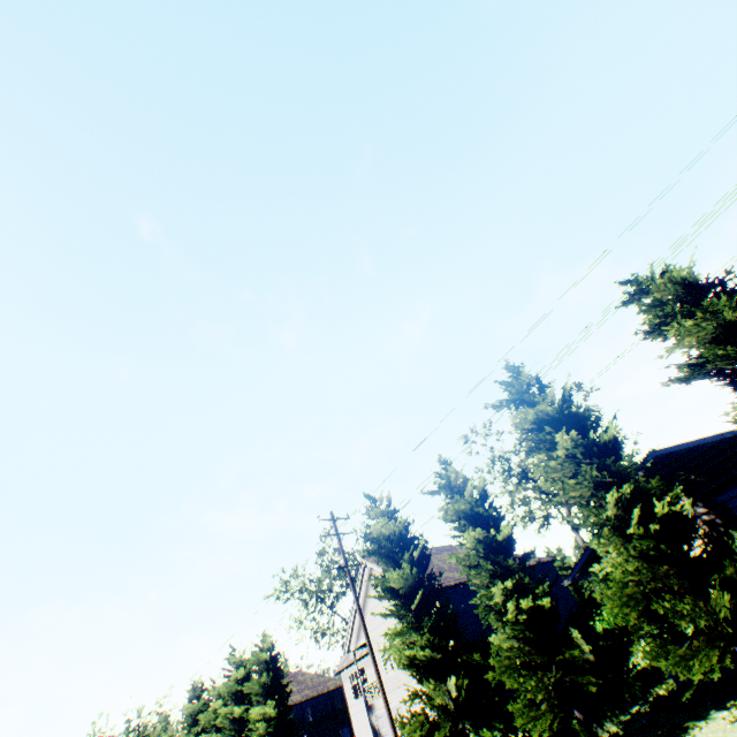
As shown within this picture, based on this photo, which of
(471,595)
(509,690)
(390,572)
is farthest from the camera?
(471,595)

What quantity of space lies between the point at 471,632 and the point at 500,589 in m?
10.8

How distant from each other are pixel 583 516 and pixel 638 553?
165 cm

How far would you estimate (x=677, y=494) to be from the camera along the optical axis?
10.9 m

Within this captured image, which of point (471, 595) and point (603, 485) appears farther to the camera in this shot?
point (471, 595)

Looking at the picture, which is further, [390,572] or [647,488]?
[390,572]

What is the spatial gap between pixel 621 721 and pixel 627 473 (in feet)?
30.4

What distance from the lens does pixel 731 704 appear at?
10.5 m

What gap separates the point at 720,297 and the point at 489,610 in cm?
1303

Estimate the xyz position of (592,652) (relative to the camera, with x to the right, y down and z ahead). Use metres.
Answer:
(7.37, 9.34, 12.12)

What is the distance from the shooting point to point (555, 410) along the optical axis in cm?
1352

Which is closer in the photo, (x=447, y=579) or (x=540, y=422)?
(x=540, y=422)

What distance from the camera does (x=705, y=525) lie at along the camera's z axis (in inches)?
520

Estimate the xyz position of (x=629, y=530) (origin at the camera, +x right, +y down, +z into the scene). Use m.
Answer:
(7.69, 4.77, 10.86)

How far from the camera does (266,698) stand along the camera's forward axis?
26641 mm

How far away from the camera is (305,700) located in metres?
53.6

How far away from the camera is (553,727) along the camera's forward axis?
12109 millimetres

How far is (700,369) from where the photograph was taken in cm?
1080

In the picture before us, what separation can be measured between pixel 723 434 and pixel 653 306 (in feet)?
18.0

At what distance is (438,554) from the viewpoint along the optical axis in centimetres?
3058

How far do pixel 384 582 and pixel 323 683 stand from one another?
5513 cm

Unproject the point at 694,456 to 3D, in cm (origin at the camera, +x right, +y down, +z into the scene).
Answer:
(1221, 329, 1378)

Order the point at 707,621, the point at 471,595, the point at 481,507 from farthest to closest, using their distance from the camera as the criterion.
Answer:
the point at 471,595, the point at 481,507, the point at 707,621
